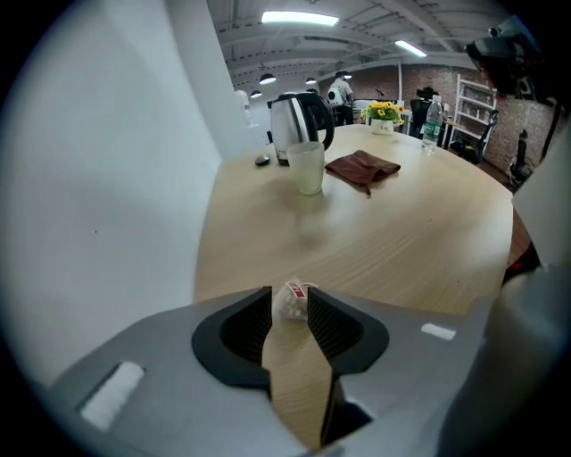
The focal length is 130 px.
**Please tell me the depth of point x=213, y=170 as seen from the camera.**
560 millimetres.

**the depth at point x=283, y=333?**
127 millimetres.

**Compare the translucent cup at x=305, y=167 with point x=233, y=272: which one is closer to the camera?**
Point x=233, y=272.

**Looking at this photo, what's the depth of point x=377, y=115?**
481 millimetres.

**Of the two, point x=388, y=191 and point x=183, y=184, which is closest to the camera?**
Point x=388, y=191.

